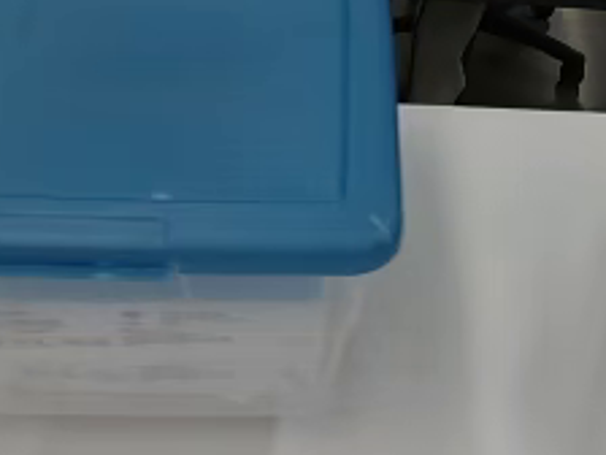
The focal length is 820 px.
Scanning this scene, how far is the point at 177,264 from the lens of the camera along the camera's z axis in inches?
14.01

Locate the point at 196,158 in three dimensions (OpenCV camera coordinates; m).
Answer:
(-0.053, -0.034, 0.402)

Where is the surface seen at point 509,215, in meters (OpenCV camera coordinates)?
(0.163, -0.010, 0.647)

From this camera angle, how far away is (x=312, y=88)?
442mm

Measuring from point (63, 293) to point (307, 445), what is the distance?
0.187 m

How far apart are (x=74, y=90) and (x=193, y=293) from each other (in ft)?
0.442

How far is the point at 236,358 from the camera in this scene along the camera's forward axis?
0.453 metres

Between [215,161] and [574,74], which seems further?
[574,74]

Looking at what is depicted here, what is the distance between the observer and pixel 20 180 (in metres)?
0.392

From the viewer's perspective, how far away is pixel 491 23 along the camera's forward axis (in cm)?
221.0

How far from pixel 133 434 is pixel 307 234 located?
22.8 cm

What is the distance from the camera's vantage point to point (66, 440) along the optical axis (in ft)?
1.676

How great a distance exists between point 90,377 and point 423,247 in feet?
0.885

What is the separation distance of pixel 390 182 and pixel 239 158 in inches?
3.02

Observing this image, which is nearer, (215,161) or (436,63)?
(215,161)

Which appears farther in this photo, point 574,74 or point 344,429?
point 574,74

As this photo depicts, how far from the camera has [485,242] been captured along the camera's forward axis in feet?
2.055

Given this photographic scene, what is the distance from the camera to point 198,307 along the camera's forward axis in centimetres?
41.5

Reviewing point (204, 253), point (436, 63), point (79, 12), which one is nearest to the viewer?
point (204, 253)

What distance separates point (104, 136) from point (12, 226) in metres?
0.079

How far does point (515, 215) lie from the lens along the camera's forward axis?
0.647m

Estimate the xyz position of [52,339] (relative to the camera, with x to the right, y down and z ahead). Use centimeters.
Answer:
(-13.2, 5.9, 43.9)

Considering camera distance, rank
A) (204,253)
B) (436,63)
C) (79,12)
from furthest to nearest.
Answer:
(436,63)
(79,12)
(204,253)
